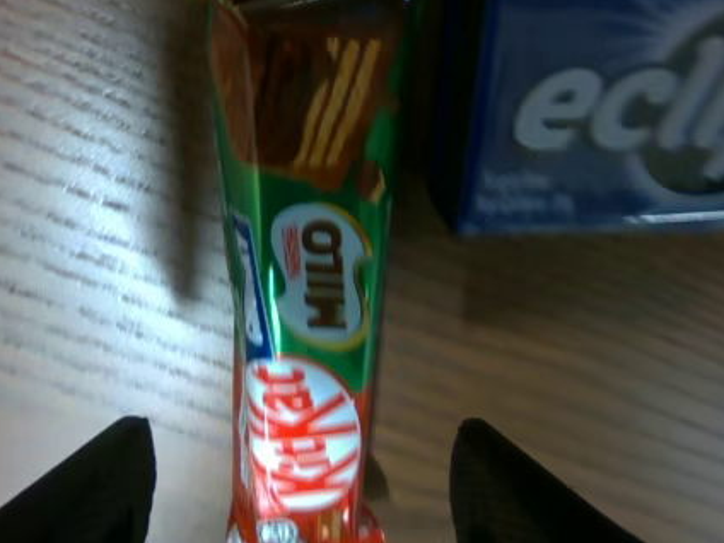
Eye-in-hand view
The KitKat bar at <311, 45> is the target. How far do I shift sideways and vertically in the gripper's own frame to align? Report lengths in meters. 0.003 meters to the right and 0.064 meters up
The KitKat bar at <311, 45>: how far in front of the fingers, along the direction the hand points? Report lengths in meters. ~0.006 meters
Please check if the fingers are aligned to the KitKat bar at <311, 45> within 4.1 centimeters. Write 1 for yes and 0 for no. 0
